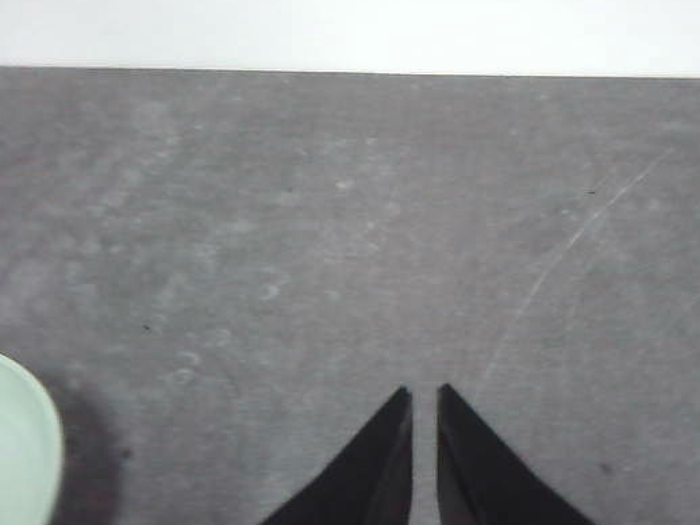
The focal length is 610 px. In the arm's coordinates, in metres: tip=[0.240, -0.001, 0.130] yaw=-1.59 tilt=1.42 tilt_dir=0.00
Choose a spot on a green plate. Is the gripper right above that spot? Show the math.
Green plate: at (12, 467)
Spot straight below the gripper: below the image
Error right in the image ≈ -0.168 m
Error up in the image ≈ 0.076 m
Image right, in the arm's axes = (cos(yaw), sin(yaw)) = (cos(-1.59), sin(-1.59)) = (-0.019, -1.000)
Image up, in the arm's axes = (-sin(yaw), cos(yaw)) = (1.000, -0.019)
Move = error right × image right + error up × image up = -0.168 × (-0.019, -1.000) + 0.076 × (1.000, -0.019) = (0.079, 0.167) m
New position = tip + move = (0.240, -0.001) + (0.079, 0.167) = (0.319, 0.166) m
Distance to move = √(0.079² + 0.167²) = 0.185 m
Lined up (within 0.02 m)? 0.185 ≥ 0.02, so no
